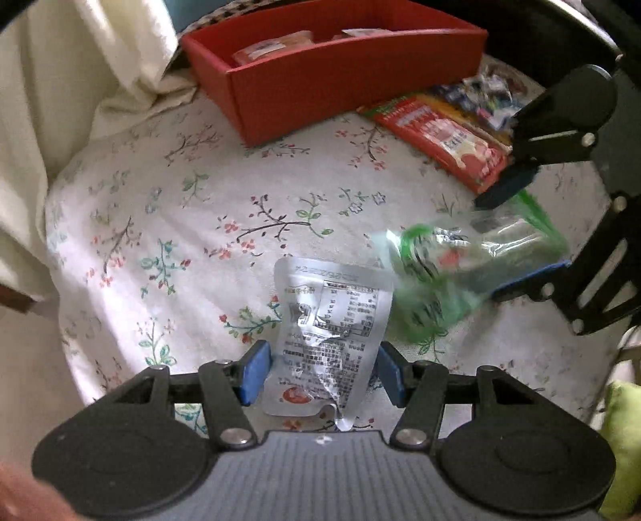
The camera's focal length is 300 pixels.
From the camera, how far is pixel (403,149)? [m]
0.216 meters.

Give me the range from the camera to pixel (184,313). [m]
Depth: 0.171 meters.

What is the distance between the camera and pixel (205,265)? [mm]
It's roughly 182 millimeters from the lens.

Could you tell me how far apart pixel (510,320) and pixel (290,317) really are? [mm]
Close to 145 millimeters.

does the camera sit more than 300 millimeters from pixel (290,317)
No

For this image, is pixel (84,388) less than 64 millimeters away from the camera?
No

